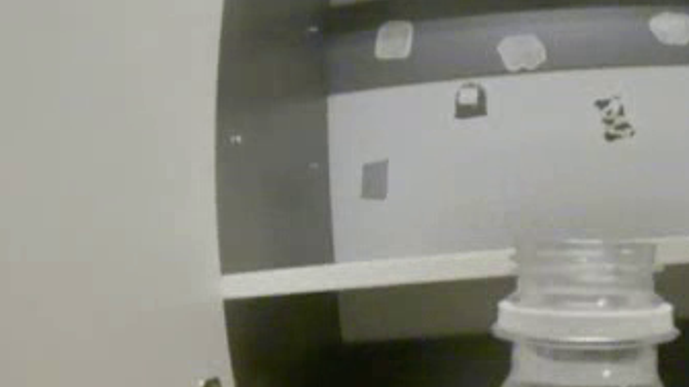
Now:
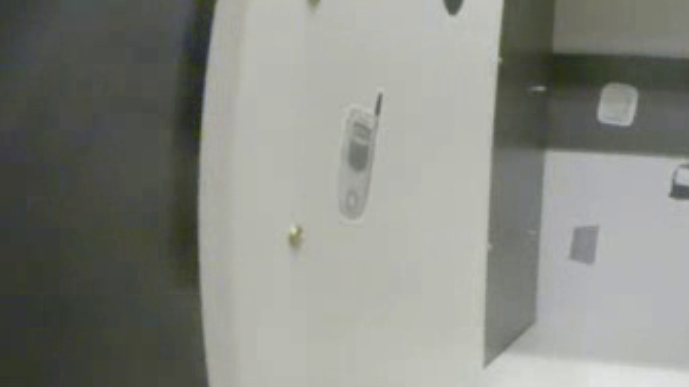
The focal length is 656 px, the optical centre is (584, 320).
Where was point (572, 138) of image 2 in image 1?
[353, 81]
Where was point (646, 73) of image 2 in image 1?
[421, 7]
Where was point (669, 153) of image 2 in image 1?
[449, 77]
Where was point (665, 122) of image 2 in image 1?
[442, 48]
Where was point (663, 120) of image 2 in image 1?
[440, 47]
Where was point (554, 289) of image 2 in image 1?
[349, 229]
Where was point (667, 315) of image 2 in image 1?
[471, 240]
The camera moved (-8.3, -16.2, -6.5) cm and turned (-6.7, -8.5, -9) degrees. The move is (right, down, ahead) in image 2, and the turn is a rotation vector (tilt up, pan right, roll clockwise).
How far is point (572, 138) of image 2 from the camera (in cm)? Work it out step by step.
In image 1: (353, 81)
Lens distortion: too large to triangulate
Depth ≈ 64.2 cm
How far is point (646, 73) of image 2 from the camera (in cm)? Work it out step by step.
In image 1: (421, 7)
Lens distortion: too large to triangulate
Depth ≈ 61.8 cm
